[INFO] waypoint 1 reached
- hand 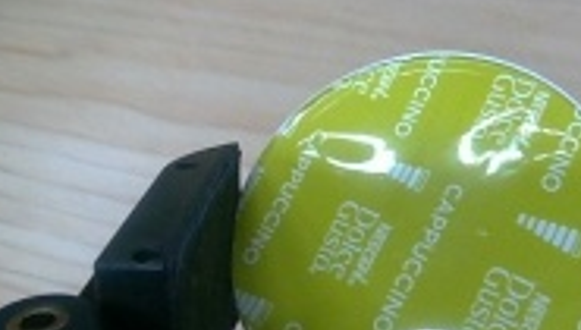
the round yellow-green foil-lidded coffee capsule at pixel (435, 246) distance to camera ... 8 centimeters.
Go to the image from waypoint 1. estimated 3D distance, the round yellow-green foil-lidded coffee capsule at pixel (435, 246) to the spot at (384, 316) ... 1 centimeter.
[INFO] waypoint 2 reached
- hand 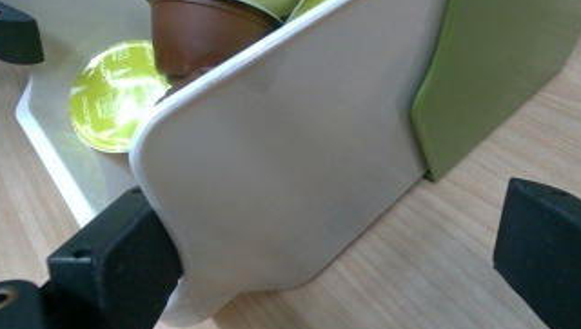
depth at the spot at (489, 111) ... 18 centimeters.
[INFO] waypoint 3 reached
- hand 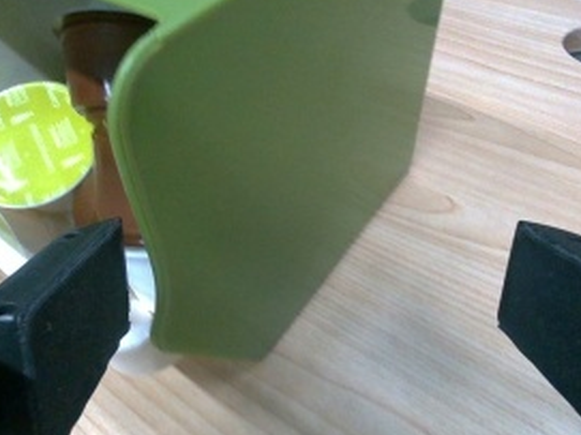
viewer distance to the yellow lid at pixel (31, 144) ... 16 centimeters.
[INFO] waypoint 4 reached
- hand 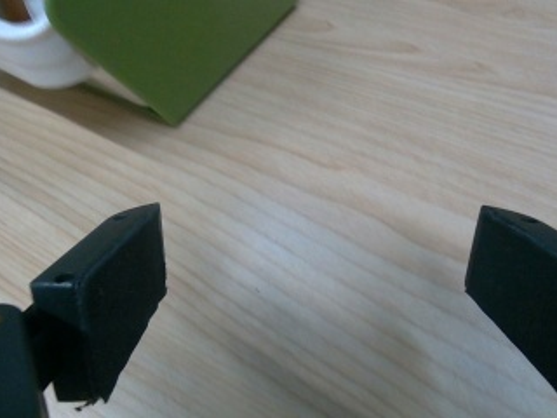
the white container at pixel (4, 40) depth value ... 11 centimeters.
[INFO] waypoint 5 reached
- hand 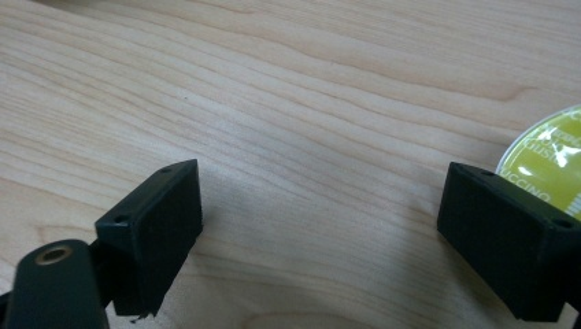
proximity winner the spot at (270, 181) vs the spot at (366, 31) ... The spot at (270, 181).
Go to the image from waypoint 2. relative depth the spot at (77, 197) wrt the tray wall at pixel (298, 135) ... 6 centimeters.
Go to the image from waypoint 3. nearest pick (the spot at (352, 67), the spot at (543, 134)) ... The spot at (352, 67).
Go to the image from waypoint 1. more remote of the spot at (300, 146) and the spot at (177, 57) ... The spot at (177, 57).
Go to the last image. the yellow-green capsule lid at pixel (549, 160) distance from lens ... 9 centimeters.
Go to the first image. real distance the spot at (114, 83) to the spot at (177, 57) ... 2 centimeters.
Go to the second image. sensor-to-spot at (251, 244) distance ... 10 centimeters.
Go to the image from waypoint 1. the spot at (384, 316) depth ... 8 centimeters.
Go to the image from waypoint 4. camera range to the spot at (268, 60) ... 20 centimeters.
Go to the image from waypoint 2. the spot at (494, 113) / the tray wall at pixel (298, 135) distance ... 13 centimeters.
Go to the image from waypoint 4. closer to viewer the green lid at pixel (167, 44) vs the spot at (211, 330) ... The spot at (211, 330).
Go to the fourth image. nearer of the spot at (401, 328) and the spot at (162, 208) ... The spot at (401, 328).
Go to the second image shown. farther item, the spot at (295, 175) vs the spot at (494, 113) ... The spot at (494, 113).
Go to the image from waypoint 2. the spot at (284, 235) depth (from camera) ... 11 centimeters.
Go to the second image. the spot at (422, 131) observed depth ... 14 centimeters.
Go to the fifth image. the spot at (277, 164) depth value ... 11 centimeters.
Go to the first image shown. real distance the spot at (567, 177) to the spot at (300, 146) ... 3 centimeters.
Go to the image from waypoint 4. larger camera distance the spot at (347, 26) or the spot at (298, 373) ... The spot at (347, 26).
